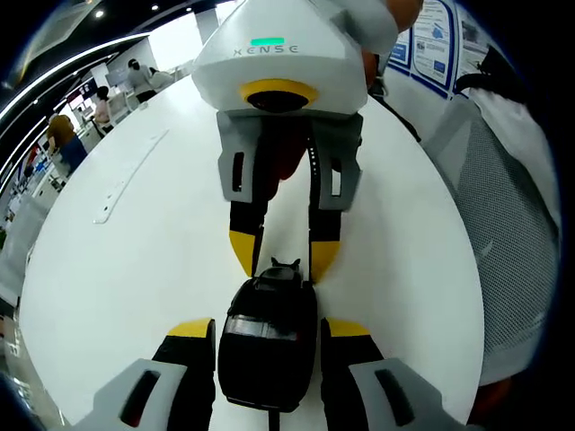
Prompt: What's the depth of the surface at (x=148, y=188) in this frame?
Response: 260 millimetres or so.

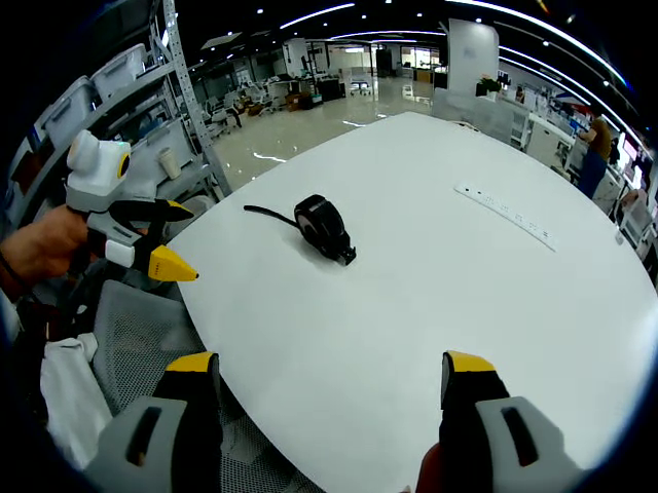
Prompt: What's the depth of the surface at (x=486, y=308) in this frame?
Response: 254 millimetres or so.

